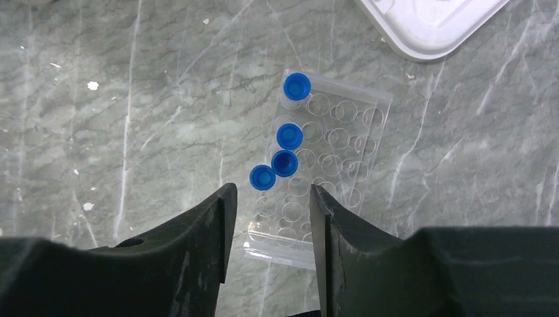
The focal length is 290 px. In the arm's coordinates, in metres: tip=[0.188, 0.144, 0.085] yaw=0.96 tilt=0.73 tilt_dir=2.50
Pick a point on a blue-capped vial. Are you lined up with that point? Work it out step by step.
Blue-capped vial: at (284, 163)
Where the gripper would land if lowered vertically: (275, 167)
Gap right in the picture ≈ 0.006 m
Gap up in the picture ≈ 0.016 m
Picture right, in the arm's axes = (cos(yaw), sin(yaw)) = (cos(0.96), sin(0.96)) = (0.574, 0.819)
Picture up, in the arm's axes = (-sin(yaw), cos(yaw)) = (-0.819, 0.574)
Move = gap right × picture right + gap up × picture up = 0.006 × (0.574, 0.819) + 0.016 × (-0.819, 0.574) = (-0.010, 0.014) m
New position = tip + move = (0.188, 0.144) + (-0.010, 0.014) = (0.178, 0.158) m
Distance to move = √((-0.010)² + 0.014²) = 0.017 m
Lined up (within 0.02 m)? 0.017 < 0.02, so yes
